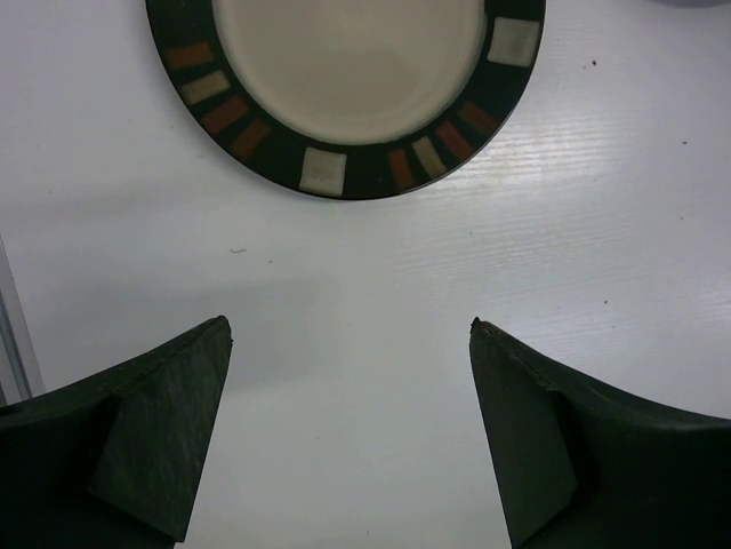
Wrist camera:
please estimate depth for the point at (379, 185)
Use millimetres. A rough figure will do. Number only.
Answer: 269
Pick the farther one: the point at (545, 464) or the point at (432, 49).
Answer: point at (432, 49)
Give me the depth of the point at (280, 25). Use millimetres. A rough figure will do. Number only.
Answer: 260
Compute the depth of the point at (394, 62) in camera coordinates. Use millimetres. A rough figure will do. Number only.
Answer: 270
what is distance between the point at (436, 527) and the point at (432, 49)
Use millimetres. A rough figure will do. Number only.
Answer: 342
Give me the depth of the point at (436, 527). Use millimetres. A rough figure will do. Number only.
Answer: 346
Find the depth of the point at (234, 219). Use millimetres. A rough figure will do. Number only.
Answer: 284
